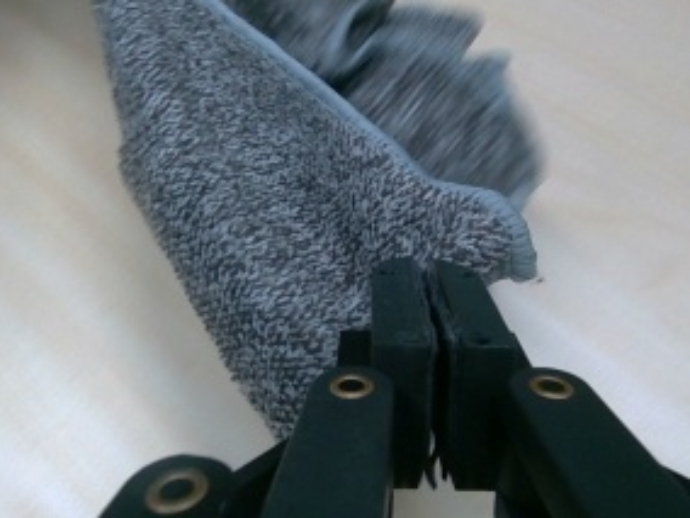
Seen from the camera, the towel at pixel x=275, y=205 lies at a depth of 14.2 centimeters.
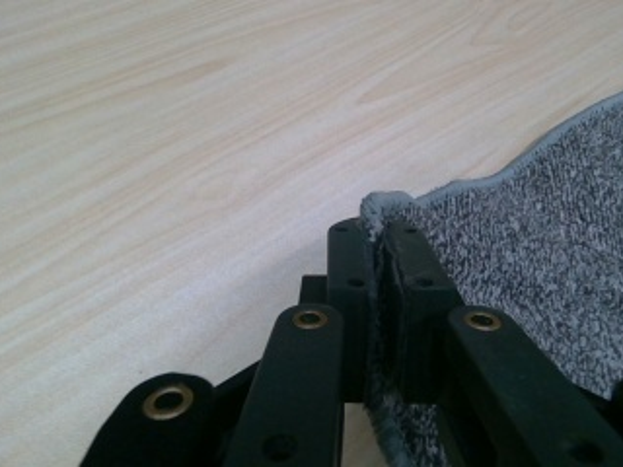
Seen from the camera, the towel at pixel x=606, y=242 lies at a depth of 15.6 centimeters.
